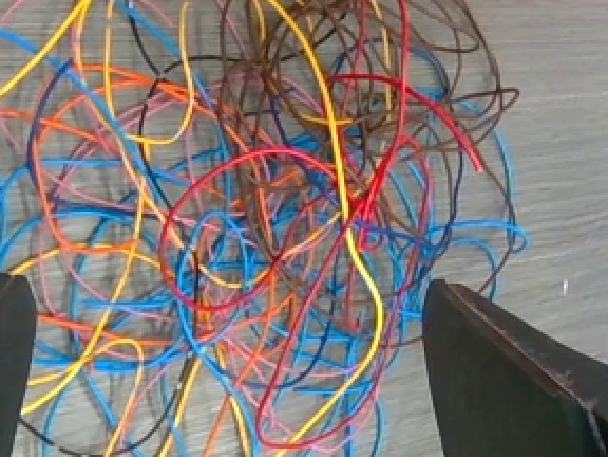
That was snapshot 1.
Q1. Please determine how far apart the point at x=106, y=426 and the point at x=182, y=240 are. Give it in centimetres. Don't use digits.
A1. eight centimetres

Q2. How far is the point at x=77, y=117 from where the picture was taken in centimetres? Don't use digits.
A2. thirty-one centimetres

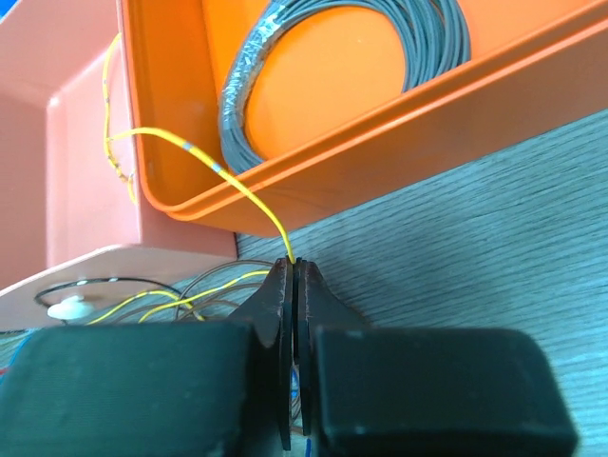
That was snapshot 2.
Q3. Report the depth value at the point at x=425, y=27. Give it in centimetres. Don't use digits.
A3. fifteen centimetres

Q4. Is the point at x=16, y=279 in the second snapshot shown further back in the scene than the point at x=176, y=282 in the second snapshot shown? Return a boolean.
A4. true

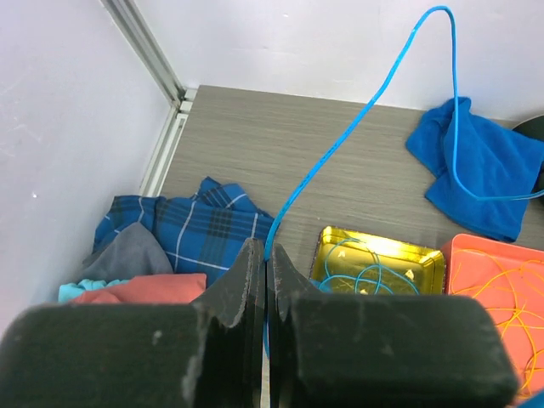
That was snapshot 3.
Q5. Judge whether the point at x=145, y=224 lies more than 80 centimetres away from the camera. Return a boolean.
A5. false

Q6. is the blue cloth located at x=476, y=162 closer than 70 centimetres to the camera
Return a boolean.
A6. true

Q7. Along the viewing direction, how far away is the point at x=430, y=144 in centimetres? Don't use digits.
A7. fifty-two centimetres

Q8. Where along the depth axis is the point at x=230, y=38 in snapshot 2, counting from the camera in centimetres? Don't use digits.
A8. twenty-one centimetres

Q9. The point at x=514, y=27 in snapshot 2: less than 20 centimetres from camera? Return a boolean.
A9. true

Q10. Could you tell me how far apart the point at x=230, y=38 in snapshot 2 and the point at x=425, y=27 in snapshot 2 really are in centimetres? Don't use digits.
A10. twelve centimetres

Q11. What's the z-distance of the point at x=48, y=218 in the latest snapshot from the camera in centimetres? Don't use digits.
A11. forty-six centimetres

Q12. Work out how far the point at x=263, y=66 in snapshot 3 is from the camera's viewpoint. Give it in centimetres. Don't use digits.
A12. fifty-seven centimetres

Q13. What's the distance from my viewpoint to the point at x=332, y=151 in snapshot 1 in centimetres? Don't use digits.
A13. thirty-seven centimetres

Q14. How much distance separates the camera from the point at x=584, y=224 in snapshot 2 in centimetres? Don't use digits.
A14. twelve centimetres

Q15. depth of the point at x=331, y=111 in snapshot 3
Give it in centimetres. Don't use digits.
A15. sixty centimetres

